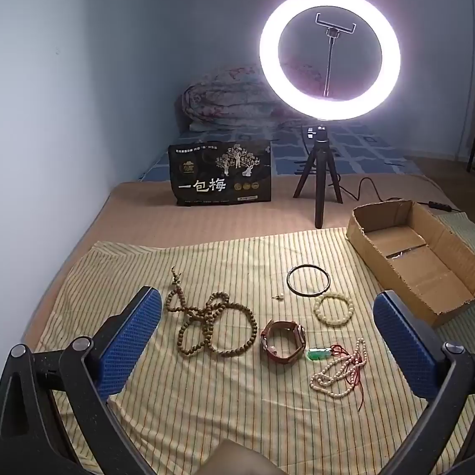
Using a camera frame where z increases straight out from the lens, is the z value of the tripod @ column 320, row 162 smaller than that of the brown leather watch @ column 283, row 341? -> no
Of right or left, which half of the picture lacks the part of the empty cardboard box @ column 418, row 255? -> left
